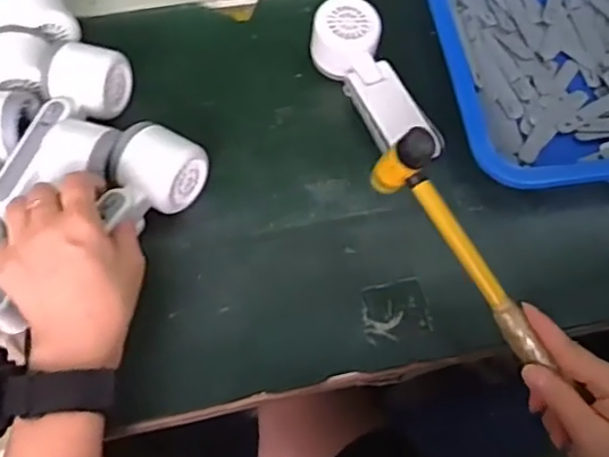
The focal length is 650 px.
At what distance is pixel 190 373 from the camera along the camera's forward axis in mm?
467

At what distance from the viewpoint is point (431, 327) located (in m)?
0.476

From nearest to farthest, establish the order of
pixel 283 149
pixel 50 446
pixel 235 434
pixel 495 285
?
pixel 50 446 < pixel 495 285 < pixel 283 149 < pixel 235 434

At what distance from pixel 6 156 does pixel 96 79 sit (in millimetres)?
94

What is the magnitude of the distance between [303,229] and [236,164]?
0.083 meters

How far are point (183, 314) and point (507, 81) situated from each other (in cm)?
35.0

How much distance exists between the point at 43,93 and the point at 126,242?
178 millimetres

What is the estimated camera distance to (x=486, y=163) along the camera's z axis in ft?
1.677

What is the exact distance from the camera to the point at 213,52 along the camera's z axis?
0.641 meters

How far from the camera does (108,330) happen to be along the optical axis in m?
0.412

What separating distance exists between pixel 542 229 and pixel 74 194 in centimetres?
35.5

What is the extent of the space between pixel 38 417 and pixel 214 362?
0.125 meters

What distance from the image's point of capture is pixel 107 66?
0.560 metres

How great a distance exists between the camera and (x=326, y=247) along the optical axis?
1.691 ft

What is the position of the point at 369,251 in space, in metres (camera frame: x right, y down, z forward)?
(0.052, 0.019, 0.514)

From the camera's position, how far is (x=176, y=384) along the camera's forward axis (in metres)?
0.460

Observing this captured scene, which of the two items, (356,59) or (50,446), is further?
(356,59)

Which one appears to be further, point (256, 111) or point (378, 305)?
point (256, 111)

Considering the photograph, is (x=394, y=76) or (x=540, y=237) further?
(x=394, y=76)

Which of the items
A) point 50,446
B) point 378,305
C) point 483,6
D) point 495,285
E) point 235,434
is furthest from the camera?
point 235,434

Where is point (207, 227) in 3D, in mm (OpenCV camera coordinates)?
(-77, 0, 529)

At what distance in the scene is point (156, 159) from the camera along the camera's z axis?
1.657 ft

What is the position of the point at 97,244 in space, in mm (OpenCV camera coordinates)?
(-130, 10, 426)
